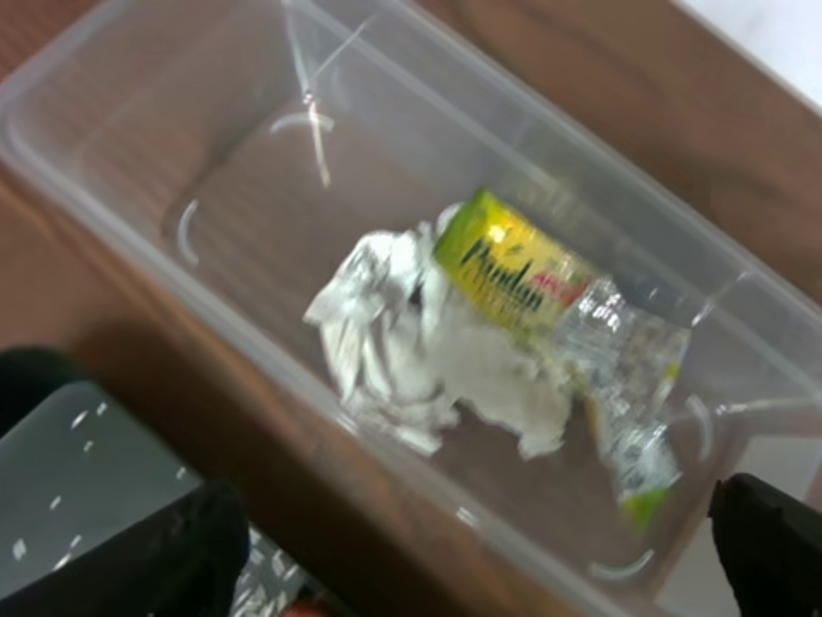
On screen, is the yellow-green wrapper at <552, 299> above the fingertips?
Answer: Yes
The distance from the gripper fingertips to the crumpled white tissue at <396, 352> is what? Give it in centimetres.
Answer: 15.6 cm
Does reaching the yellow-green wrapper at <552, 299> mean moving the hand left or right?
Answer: Right
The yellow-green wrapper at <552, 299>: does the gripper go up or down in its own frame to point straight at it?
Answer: Down
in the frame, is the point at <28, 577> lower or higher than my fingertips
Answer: Lower
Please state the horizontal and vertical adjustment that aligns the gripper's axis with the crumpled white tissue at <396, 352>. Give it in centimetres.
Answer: Left by 3.5 cm, then down by 5.3 cm
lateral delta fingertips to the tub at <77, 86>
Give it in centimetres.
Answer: Left by 13.6 cm
